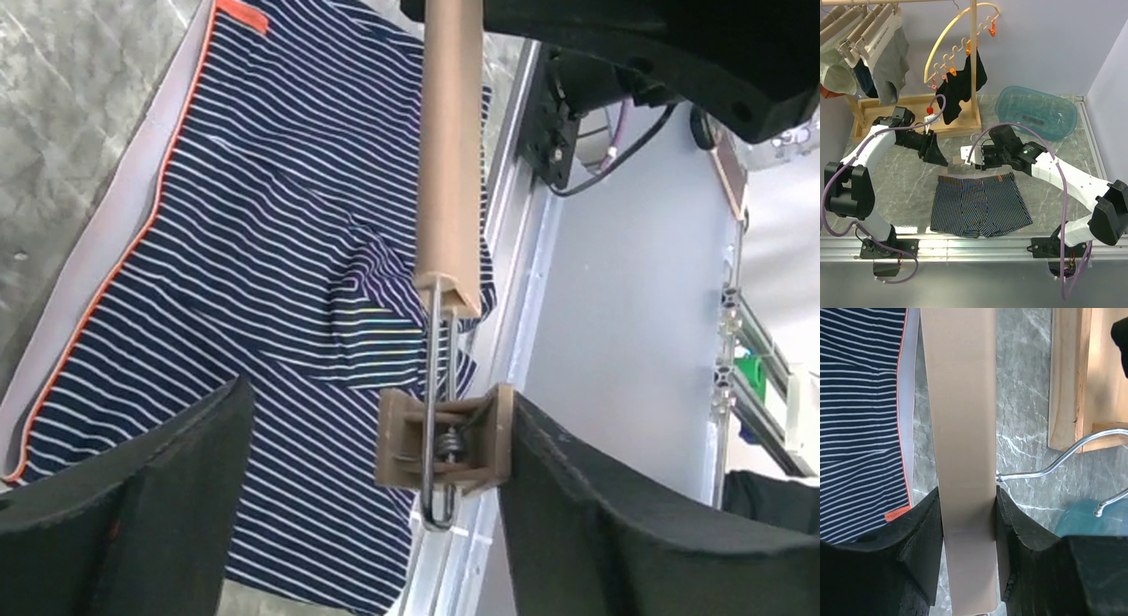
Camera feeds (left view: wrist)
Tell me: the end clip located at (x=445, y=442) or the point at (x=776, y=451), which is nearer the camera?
The nearer one is the end clip located at (x=445, y=442).

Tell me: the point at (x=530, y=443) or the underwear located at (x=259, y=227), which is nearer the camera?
The nearer one is the point at (x=530, y=443).

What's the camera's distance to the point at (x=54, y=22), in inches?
10.6 in from the camera.

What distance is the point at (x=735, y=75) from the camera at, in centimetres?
17.0 cm or so.

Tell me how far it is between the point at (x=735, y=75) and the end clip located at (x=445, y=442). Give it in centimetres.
That's roughly 12.7 cm.

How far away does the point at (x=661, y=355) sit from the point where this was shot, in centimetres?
Depth: 71.2 cm.

